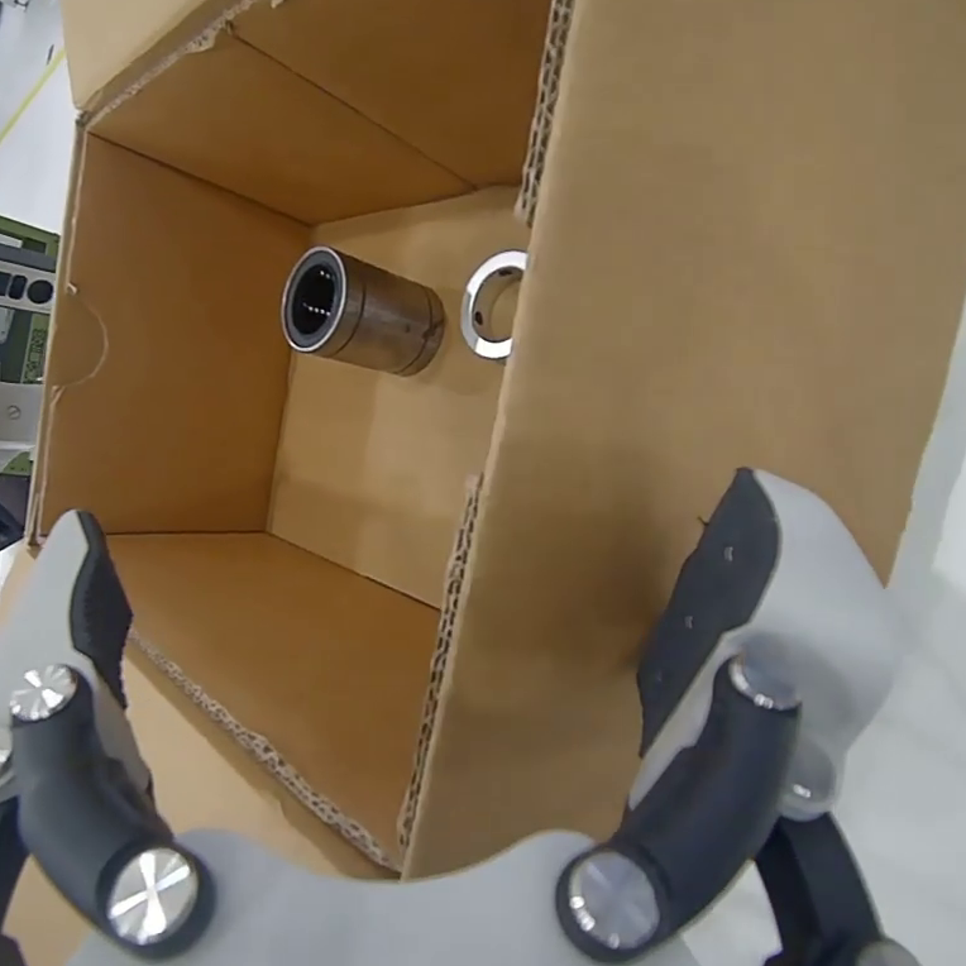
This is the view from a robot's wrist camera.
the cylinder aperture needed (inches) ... 2
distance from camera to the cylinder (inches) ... 11
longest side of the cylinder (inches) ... 3
